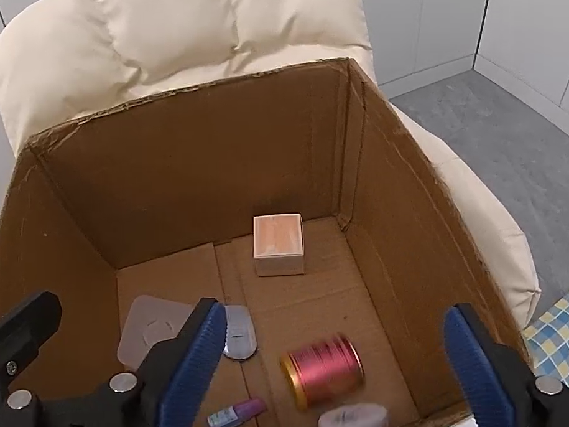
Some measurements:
Question: Work out how far the open cardboard box is from the camera's viewpoint.
A) 0.588 metres
B) 0.174 metres
C) 1.080 metres
D) 0.320 metres
Answer: D

Question: In the real world, how wide is the small pale wooden cube?
A) 0.099 metres
B) 0.052 metres
C) 0.190 metres
D) 0.364 metres
Answer: B

Question: which one is more distant the little purple-capped bottle or the small grey oval case
A) the little purple-capped bottle
B) the small grey oval case
Answer: B

Question: In terms of distance to the camera, which is greater: the small pale wooden cube or the gold lid?
A) the small pale wooden cube
B) the gold lid
Answer: A

Question: Need depth of the cream armchair from the camera.
A) 0.433 metres
B) 0.284 metres
Answer: A

